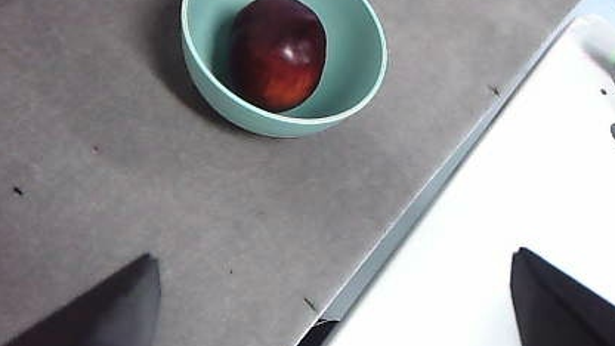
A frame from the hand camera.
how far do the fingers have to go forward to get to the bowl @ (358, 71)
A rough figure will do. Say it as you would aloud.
twenty-nine centimetres
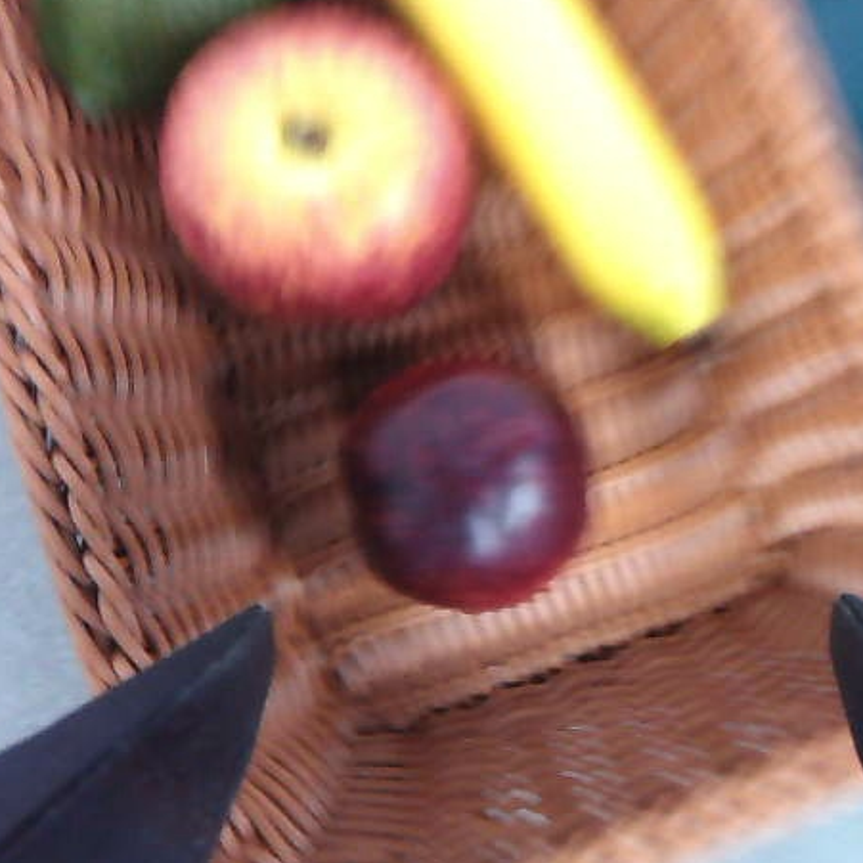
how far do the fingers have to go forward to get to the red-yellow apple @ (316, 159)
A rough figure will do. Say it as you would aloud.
eight centimetres
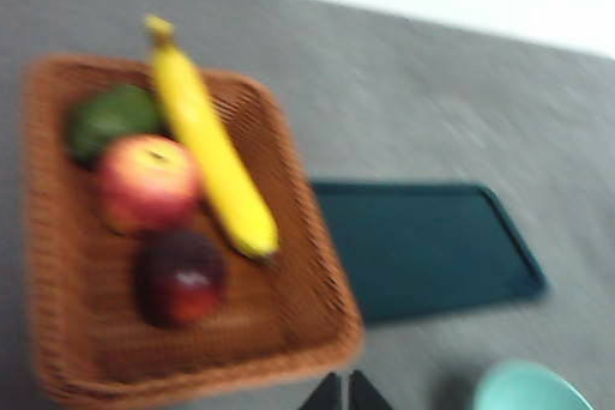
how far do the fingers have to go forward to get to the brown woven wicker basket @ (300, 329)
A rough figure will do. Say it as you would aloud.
twenty-five centimetres
